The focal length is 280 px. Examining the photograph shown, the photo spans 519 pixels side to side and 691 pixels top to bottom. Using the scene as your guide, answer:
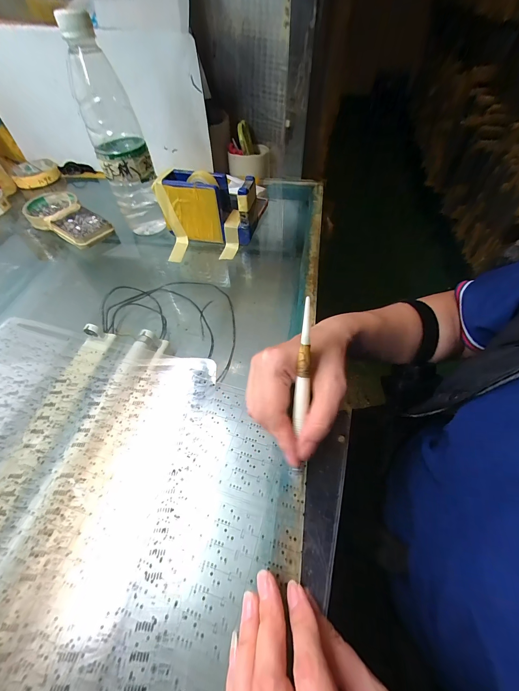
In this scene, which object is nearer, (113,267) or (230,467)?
(230,467)

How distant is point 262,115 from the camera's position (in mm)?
552

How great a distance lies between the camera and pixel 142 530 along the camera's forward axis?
0.684ft

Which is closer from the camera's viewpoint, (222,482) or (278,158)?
(222,482)

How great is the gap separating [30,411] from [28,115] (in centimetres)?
60.6

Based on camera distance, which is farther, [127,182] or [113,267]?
[113,267]

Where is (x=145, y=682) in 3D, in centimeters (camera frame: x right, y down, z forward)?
(-6.6, 19.6, 16.6)

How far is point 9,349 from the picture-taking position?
0.314 meters

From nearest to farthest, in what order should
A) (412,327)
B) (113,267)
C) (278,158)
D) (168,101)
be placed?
(412,327) → (168,101) → (278,158) → (113,267)

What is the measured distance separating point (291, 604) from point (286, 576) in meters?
0.016

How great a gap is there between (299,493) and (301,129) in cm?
73.1

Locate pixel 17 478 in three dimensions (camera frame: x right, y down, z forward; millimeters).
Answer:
(-200, 110, 234)

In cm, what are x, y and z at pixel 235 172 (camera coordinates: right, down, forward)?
(-5.1, -37.3, 58.7)

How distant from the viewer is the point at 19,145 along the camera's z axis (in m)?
0.577

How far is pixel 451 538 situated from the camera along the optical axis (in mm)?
207

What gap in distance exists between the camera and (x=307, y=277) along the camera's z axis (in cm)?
37.1

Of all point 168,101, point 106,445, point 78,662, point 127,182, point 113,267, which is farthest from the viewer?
point 113,267

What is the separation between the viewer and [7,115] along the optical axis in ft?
1.747

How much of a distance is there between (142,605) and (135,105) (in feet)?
2.171

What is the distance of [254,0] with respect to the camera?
43.6 centimetres

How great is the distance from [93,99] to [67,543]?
1.461 feet

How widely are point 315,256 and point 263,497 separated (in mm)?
317

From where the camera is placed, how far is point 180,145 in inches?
20.27
